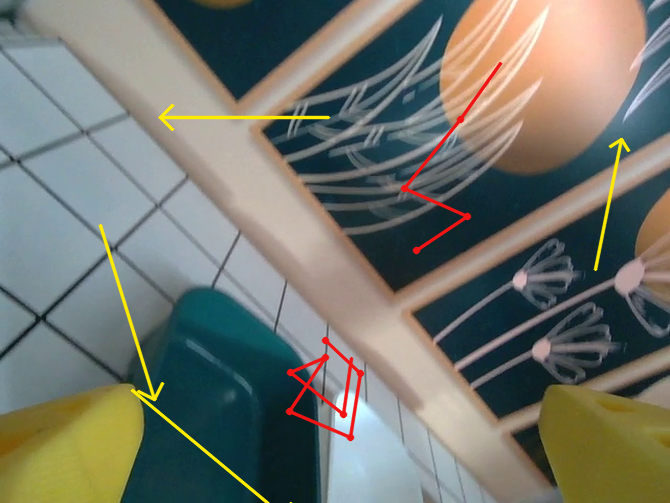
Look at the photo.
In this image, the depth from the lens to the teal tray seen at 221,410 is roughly 0.36 m.
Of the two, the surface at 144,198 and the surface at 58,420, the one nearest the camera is the surface at 58,420.
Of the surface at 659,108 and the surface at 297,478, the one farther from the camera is the surface at 659,108.
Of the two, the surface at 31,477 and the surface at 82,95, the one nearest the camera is the surface at 31,477.
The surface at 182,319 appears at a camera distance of 0.35 m.
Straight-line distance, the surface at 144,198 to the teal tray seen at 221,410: 0.23 m.
